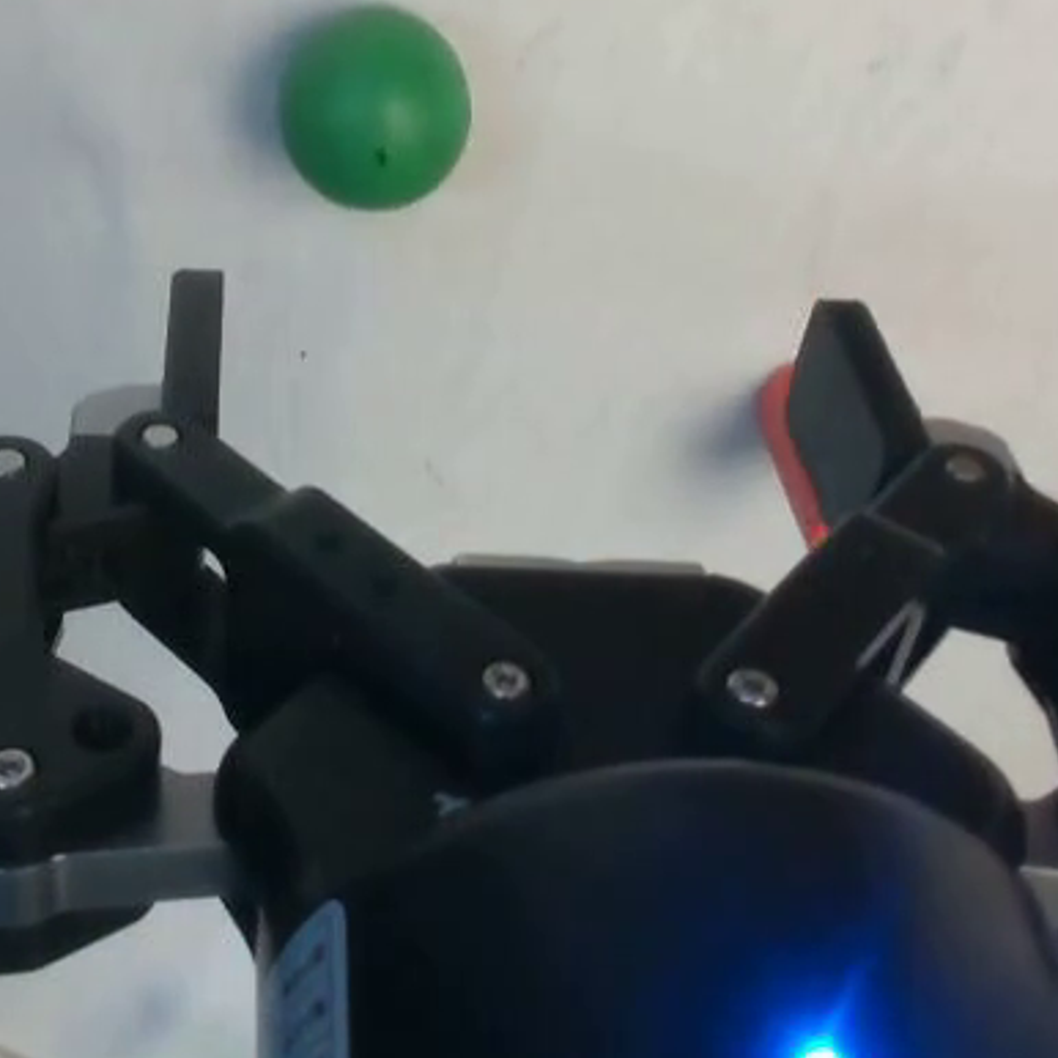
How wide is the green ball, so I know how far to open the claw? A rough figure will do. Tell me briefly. The green ball is roughly 4 centimeters across.
